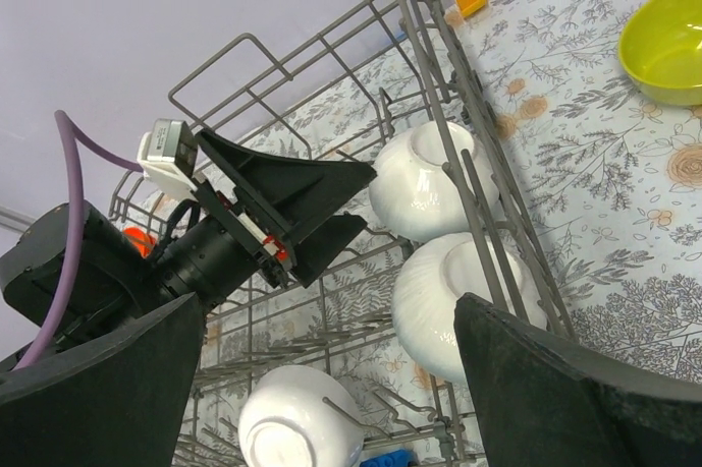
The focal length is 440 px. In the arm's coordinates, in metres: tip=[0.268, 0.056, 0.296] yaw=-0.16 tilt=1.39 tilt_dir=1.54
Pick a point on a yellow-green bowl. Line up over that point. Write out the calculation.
Yellow-green bowl: at (687, 51)
Going straight down, the gripper lands at: (535, 404)
Offset right in the image ≈ 0.188 m
Offset up in the image ≈ 0.281 m
Image right, in the arm's axes = (cos(yaw), sin(yaw)) = (cos(-0.16), sin(-0.16)) = (0.987, -0.159)
Image up, in the arm's axes = (-sin(yaw), cos(yaw)) = (0.159, 0.987)
Move = offset right · image right + offset up · image up = 0.188 · (0.987, -0.159) + 0.281 · (0.159, 0.987) = (0.230, 0.247) m
New position = tip + move = (0.268, 0.056) + (0.230, 0.247) = (0.498, 0.303) m
Distance to move = √(0.230² + 0.247²) = 0.338 m
Lined up before moving (within 0.02 m)? 0.338 ≥ 0.02, so no
